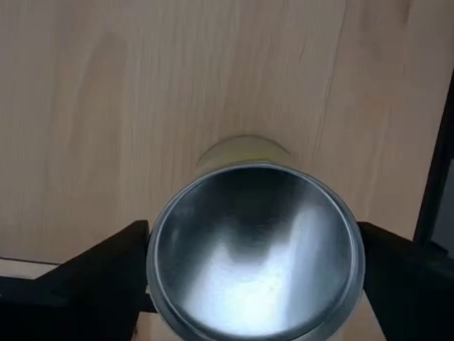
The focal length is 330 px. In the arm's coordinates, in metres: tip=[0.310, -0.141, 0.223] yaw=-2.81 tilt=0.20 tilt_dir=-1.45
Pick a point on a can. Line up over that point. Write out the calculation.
Can: at (255, 263)
Where the gripper would land: (258, 240)
Gap right in the image ≈ -0.002 m
Gap up in the image ≈ -0.008 m
Image right, in the arm's axes = (cos(yaw), sin(yaw)) = (cos(-2.81), sin(-2.81)) = (-0.946, -0.326)
Image up, in the arm's axes = (-sin(yaw), cos(yaw)) = (0.326, -0.946)
Move = gap right · image right + gap up · image up = -0.002 · (-0.946, -0.326) + (-0.008) · (0.326, -0.946) = (-0.001, 0.008) m
Target = tip + move = (0.310, -0.141) + (-0.001, 0.008) = (0.309, -0.133) m
Length of the move = √((-0.001)² + 0.008²) = 0.008 m
Lined up to begin with (within 0.02 m)? 0.008 < 0.02, so yes
